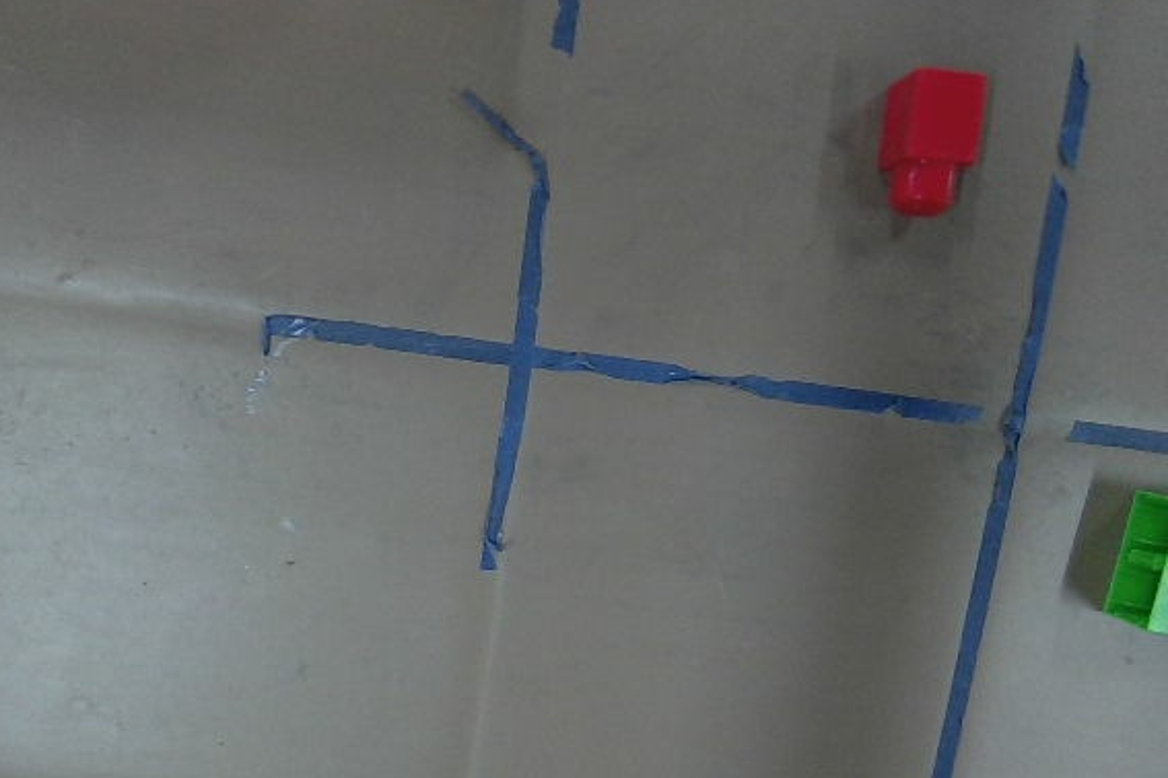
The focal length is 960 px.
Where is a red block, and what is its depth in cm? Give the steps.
Pixel: (936, 103)
Opposite edges: (884, 136), (980, 149)
Size in the image = sqrt((980 - 884)^2 + (149 - 136)^2) = 97 px
True size: about 4.0 cm
Distance from the camera = focal length * true size / size in the image = 960 * 4.0 / 97 = 39.6 cm
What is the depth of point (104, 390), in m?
0.435
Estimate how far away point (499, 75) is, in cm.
42.4
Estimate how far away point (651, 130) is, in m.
0.431
